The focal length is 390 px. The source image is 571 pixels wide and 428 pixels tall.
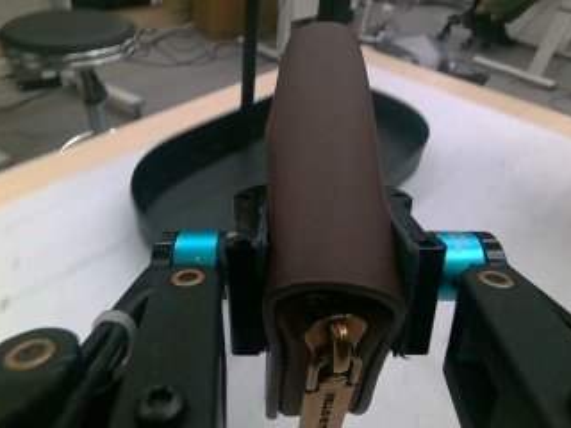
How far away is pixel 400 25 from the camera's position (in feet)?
9.878

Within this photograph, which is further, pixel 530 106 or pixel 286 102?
pixel 530 106

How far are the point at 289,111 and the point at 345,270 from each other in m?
0.062

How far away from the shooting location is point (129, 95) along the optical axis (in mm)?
1535

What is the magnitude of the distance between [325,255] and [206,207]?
0.234 meters

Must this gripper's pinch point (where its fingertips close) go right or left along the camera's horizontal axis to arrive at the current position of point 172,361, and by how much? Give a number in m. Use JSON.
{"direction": "left", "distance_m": 0.026}

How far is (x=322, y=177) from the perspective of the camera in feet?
0.306

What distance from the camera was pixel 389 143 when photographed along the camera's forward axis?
39.9 cm

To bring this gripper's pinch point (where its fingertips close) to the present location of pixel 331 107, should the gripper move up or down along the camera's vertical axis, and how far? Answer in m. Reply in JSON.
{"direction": "up", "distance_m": 0.038}

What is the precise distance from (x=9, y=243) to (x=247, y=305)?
249mm

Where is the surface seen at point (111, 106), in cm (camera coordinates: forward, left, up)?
(159.2, 72.4, 44.9)

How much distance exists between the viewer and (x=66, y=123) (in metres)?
1.527

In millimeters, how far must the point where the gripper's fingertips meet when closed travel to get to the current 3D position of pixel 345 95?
46

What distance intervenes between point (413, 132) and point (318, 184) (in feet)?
1.078

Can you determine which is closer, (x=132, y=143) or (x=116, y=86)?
(x=132, y=143)

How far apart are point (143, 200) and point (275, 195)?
0.214 metres

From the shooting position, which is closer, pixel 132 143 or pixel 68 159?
pixel 68 159

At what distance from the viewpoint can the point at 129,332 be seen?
7.1cm

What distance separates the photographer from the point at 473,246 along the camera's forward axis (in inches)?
3.40

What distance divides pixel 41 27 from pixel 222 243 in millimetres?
1099

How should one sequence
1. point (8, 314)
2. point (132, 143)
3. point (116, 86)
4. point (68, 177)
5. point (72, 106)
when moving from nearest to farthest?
point (8, 314) → point (68, 177) → point (132, 143) → point (72, 106) → point (116, 86)

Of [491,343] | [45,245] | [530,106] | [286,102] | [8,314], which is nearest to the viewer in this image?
[491,343]

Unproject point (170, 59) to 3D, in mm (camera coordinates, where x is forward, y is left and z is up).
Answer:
(2136, 642, 860)

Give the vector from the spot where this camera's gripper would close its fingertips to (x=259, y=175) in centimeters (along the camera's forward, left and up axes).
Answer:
(22.9, 3.3, 4.0)

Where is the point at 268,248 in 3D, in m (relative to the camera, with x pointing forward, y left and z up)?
(0.087, 0.004, -0.008)

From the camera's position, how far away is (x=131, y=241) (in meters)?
0.268

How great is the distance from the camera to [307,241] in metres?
0.083
